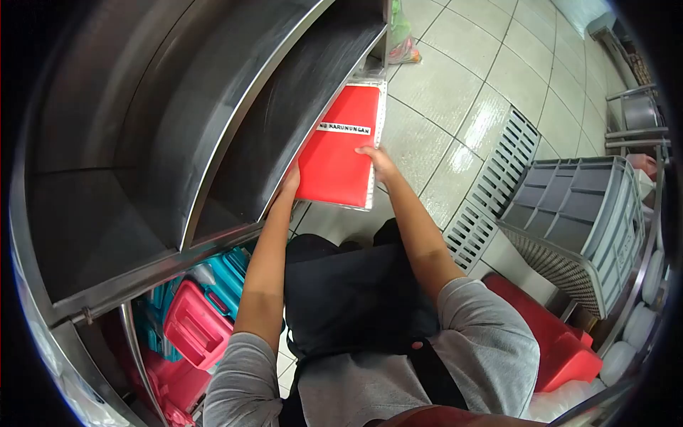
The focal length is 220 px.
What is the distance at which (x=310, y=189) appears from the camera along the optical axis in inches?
21.32

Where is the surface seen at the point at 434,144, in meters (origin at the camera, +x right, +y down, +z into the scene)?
(0.304, -0.238, 0.684)

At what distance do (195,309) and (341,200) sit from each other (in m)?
0.423

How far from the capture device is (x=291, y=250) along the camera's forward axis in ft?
1.322

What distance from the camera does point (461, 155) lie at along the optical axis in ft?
2.217

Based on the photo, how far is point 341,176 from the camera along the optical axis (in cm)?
52.6

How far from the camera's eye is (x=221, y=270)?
38.1 centimetres

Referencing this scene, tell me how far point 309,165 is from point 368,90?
0.250 meters

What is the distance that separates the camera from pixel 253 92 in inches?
7.31

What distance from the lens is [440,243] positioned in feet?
1.274

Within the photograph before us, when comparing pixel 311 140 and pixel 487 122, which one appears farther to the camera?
pixel 487 122

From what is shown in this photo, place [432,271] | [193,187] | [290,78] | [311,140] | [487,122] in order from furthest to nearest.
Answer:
[487,122] → [311,140] → [290,78] → [432,271] → [193,187]

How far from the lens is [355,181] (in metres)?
0.520

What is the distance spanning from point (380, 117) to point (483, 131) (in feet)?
1.494

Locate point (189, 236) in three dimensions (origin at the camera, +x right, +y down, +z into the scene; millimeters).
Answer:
(-196, 28, 222)

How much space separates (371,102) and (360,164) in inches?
6.44

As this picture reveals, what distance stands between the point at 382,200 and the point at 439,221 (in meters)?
0.222

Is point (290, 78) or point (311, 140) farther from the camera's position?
point (311, 140)

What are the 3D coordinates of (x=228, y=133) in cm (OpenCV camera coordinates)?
(-12.2, -8.3, 19.3)

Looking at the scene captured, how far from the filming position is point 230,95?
0.179m

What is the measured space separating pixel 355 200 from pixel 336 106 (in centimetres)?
24.8

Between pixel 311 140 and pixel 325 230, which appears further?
pixel 325 230

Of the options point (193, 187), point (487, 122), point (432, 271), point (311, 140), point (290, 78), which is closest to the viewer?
point (193, 187)
